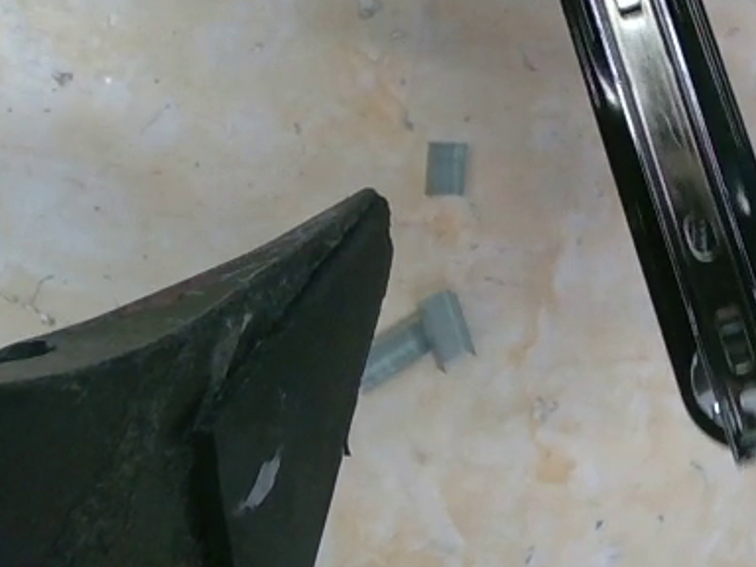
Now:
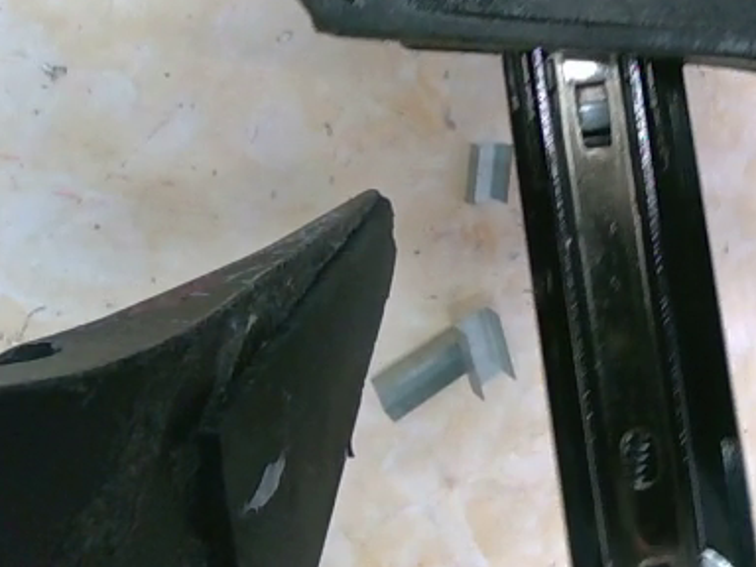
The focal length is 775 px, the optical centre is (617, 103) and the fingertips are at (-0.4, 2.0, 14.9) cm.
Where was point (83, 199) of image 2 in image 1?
[85, 184]
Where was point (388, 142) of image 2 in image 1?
[352, 141]
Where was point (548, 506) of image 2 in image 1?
[522, 490]
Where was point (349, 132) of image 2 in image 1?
[316, 131]
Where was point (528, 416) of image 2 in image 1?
[497, 398]
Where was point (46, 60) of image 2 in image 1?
[55, 68]
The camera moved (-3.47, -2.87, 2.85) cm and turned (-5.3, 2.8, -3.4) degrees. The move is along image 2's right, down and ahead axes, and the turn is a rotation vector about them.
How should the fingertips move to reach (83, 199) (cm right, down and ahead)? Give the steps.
Match in image 1: (85, 184)
Lens distortion: small
With the camera's turn undone = (85, 184) rotated by (5.3, -2.8, 3.4) degrees = (27, 80)
Parallax in y = 80 - 199 = -119 px
Pixels from centre = 80 - 103 = -23 px
Depth = (focal length * move down - pixels from centre * move ahead) / parallax = (775 * (-2.87) - (-23) * 2.85) / (-119) = (-2224.25 - (-65.55)) / (-119) = -2158.7 / (-119) = 18.1 cm
Right of the camera ≈ -12.7 cm
Down from the camera ≈ 2.3 cm
From the fingertips = (right, down, depth) - fingertips = (-12.7, 2.3, 18.1) - (-0.4, 2.0, 14.9) = (-12.3, 0.3, 3.2) cm
Between the fingers? no
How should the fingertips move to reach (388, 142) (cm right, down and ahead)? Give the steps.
Match in image 1: (352, 141)
Lens distortion: small
With the camera's turn undone = (352, 141) rotated by (5.3, -2.8, 3.4) degrees = (309, 52)
Parallax in y = 52 - 142 = -90 px
Pixels from centre = 52 - 103 = -51 px
Depth = (focal length * move down - pixels from centre * move ahead) / parallax = (775 * (-2.87) - (-51) * 2.85) / (-90) = (-2224.25 - (-145.35)) / (-90) = -2078.9 / (-90) = 23.1 cm
Right of the camera = (x - centre x) * depth / focal length = (388 - 617) * 23.1 / 775 = -6.8 cm
Down from the camera = (y - centre y) * depth / focal length = (142 - 103) * 23.1 / 775 = 1.2 cm
From the fingertips = (right, down, depth) - fingertips = (-6.8, 1.2, 23.1) - (-0.4, 2.0, 14.9) = (-6.4, -0.8, 8.2) cm
Between the fingers? no
